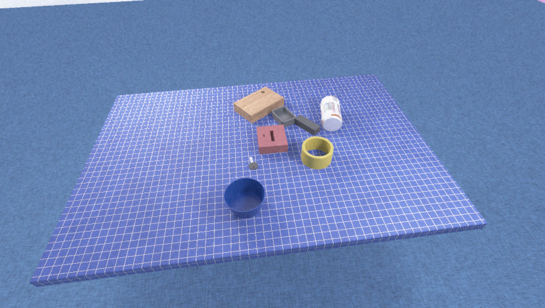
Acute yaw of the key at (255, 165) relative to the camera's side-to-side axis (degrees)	74 degrees
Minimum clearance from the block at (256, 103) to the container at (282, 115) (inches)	0.6 in
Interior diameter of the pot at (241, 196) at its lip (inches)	4.0 in
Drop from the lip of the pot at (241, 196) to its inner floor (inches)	1.8 in
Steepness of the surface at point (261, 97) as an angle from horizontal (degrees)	0 degrees
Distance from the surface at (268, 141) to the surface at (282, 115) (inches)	6.8 in
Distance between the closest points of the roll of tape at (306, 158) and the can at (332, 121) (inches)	3.1 in
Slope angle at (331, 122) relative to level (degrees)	90 degrees
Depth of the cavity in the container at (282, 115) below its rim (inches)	0.8 in
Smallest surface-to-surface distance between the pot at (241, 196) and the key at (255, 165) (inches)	3.1 in
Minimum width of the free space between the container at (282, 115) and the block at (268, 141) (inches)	0.8 in
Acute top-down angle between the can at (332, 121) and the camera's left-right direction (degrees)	85 degrees
